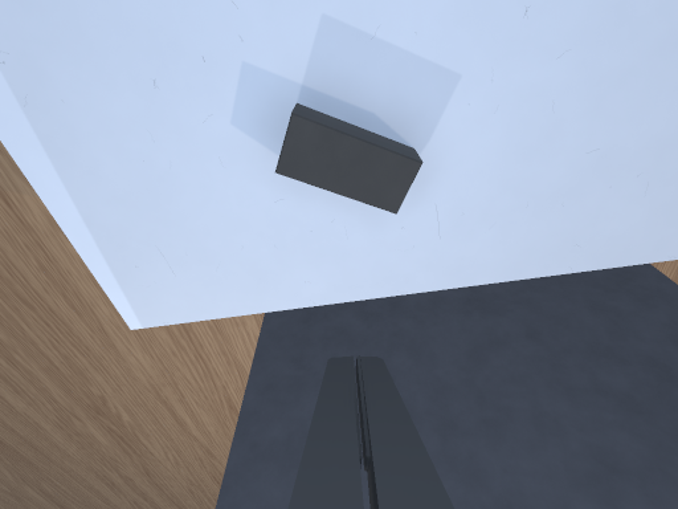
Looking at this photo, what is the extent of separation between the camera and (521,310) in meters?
0.787

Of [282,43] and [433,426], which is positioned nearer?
[282,43]

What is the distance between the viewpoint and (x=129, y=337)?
146.9 cm

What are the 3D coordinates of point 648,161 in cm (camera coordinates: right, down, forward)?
(26.3, -8.0, 29.6)

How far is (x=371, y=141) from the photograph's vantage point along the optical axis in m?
0.254

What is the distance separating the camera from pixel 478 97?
0.268 m

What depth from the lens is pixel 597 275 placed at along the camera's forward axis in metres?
0.841

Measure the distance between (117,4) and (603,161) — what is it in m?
0.391

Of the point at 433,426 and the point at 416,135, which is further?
the point at 433,426

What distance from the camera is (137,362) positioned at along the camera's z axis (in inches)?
61.28

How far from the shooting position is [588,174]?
0.303 metres

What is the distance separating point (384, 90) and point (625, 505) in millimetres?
619

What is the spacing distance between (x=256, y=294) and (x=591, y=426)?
0.579m

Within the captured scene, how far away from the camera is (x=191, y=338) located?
58.07 inches

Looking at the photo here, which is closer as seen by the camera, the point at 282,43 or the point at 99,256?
the point at 282,43

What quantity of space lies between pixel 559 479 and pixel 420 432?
20.4 centimetres

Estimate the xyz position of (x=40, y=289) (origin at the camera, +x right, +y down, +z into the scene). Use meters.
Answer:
(-1.139, 0.134, 1.327)
